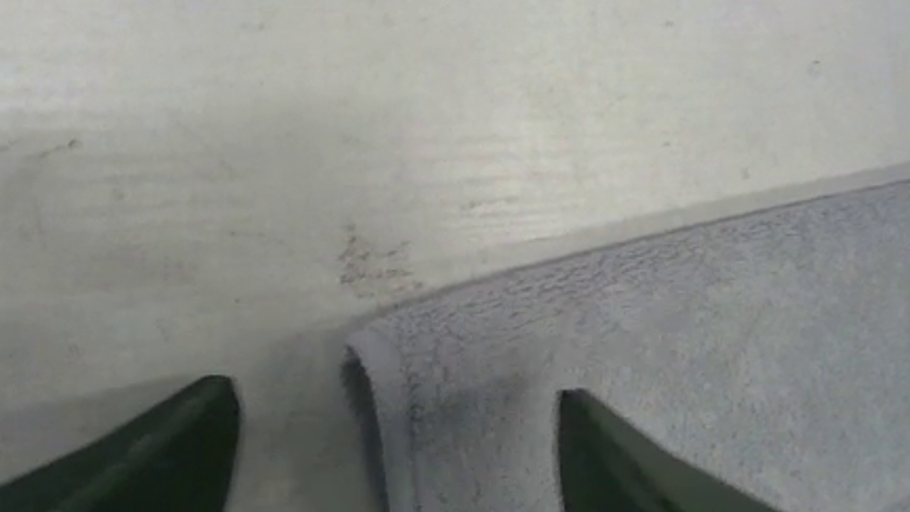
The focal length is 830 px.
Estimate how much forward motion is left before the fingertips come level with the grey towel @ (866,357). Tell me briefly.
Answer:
It's 2.5 inches.
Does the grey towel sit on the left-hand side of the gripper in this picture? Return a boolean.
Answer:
false
